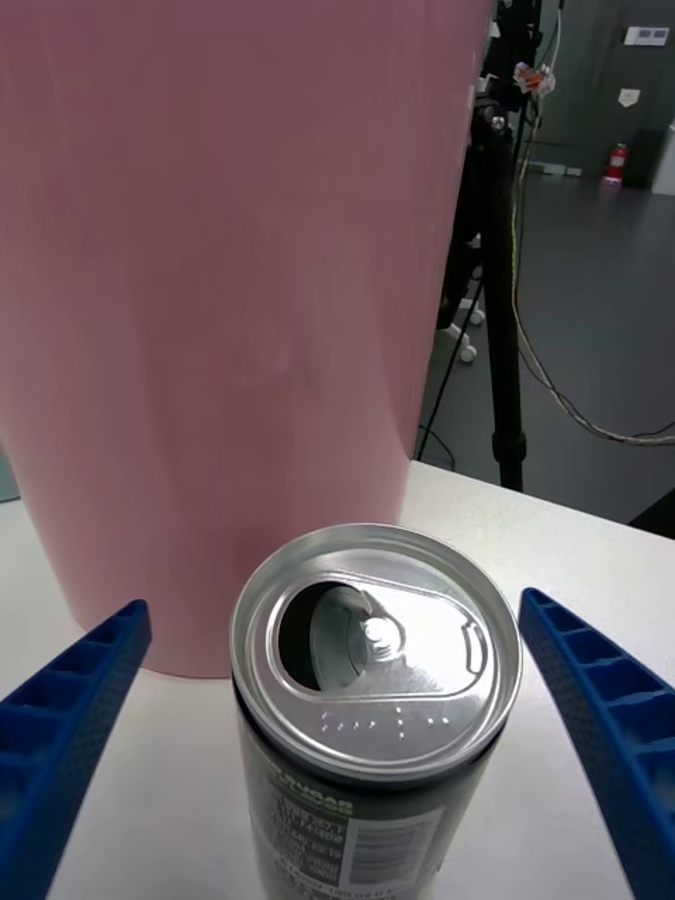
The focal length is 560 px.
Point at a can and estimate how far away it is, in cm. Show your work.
Position in the image: (369, 698)
Endpoints: (239, 712), (508, 712)
Size in pixels = 508 - 239 = 269 px
Physical size ≈ 4.4 cm
Depth = focal length × physical size / size in pixels = 560 × 4.4 / 269 = 9.2 cm
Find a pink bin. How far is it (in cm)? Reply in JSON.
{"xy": [218, 288], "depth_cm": 11.0}
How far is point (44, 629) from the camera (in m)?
0.21
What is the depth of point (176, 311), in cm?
11.1
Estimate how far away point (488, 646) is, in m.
0.10
